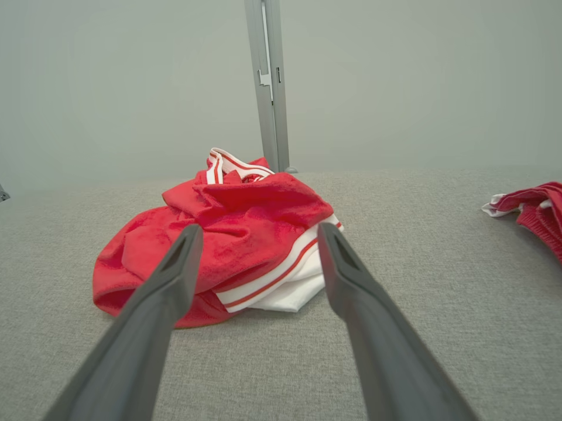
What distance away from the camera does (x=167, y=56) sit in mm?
686

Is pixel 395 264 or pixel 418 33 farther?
pixel 418 33

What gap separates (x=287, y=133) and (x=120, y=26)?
1.619 feet

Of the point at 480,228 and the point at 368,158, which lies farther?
the point at 368,158

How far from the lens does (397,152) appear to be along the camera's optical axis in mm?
786

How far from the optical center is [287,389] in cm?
18.6

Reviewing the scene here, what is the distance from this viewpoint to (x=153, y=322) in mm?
66

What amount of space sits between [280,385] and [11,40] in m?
1.047

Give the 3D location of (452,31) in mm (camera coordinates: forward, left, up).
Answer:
(641, -366, 382)

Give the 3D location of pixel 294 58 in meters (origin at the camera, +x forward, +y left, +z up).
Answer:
(0.686, -0.032, 0.360)

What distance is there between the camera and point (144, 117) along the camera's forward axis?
2.516 ft

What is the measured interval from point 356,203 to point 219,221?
19.9cm

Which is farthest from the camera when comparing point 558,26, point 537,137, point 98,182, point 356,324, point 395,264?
point 98,182

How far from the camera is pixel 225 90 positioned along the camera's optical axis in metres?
0.721

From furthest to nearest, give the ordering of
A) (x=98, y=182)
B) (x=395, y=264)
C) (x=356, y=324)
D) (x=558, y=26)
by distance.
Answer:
(x=98, y=182)
(x=558, y=26)
(x=395, y=264)
(x=356, y=324)

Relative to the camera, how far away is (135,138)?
799mm

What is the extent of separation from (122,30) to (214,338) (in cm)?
77.9

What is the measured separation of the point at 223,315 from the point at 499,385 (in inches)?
7.21

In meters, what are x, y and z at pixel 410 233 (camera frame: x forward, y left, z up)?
(0.309, -0.130, -0.024)

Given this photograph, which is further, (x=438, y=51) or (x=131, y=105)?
(x=131, y=105)

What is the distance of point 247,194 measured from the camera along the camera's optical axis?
0.759ft

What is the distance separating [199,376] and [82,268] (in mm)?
195

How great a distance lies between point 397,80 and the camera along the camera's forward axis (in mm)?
698
